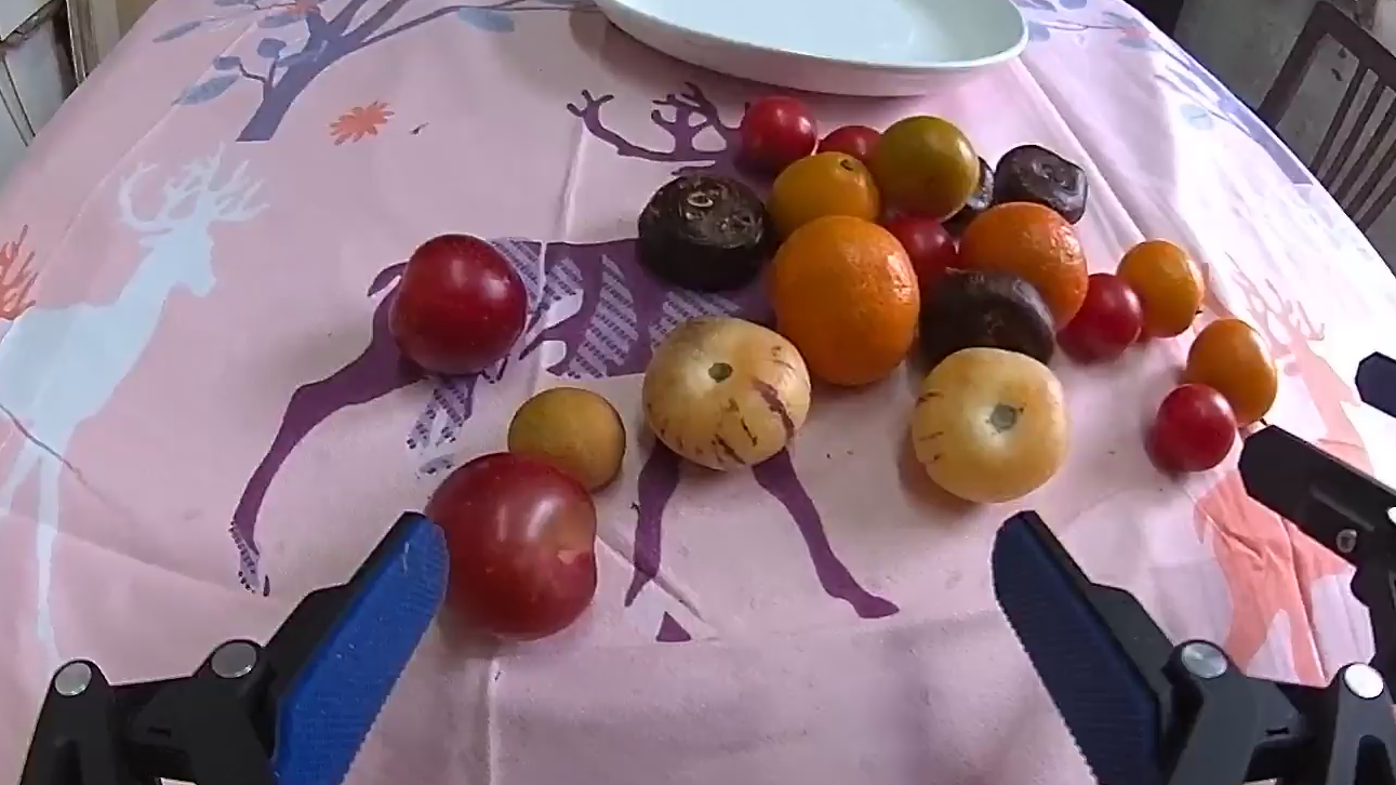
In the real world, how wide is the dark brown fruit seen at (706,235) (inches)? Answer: ~1.7 inches
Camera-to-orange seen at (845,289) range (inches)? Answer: ~6.6 inches
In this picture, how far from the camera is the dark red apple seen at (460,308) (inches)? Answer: ~6.5 inches
